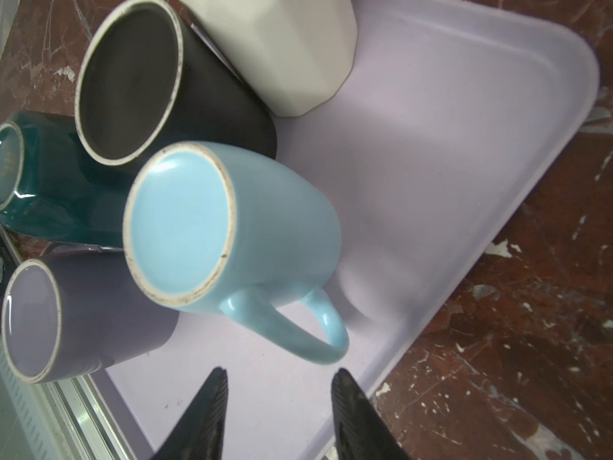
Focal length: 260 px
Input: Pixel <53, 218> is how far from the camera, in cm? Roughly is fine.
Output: I'd estimate 13 cm.
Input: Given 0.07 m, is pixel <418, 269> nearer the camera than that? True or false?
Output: False
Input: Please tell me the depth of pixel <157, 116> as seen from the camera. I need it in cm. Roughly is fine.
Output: It's 11 cm away.
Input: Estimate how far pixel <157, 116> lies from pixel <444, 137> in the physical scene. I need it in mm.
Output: approx 155 mm
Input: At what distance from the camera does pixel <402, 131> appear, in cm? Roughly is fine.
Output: That's 17 cm.
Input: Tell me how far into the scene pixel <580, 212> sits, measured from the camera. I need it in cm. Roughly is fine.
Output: It's roughly 14 cm from the lens.
